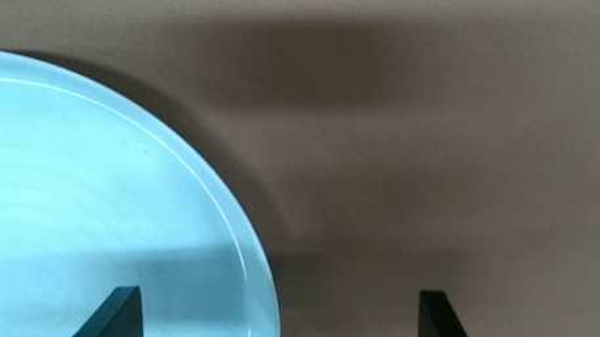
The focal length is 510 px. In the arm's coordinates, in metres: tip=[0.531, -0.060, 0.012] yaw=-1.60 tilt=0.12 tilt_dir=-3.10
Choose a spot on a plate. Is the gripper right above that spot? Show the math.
Plate: at (28, 224)
Going straight down, the gripper lands at: (287, 278)
Offset right in the image ≈ -0.087 m
Offset up in the image ≈ 0.023 m
Image right, in the arm's axes = (cos(yaw), sin(yaw)) = (cos(-1.60), sin(-1.60)) = (-0.029, -1.000)
Image up, in the arm's axes = (-sin(yaw), cos(yaw)) = (1.000, -0.029)
Move = offset right * image right + offset up * image up = -0.087 * (-0.029, -1.000) + 0.023 * (1.000, -0.029) = (0.026, 0.086) m
New position = tip + move = (0.531, -0.060) + (0.026, 0.086) = (0.557, 0.026) m
Distance to move = sqrt(0.026^2 + 0.086^2) = 0.090 m
Lined up (within 0.02 m)? 0.090 >= 0.02, so no
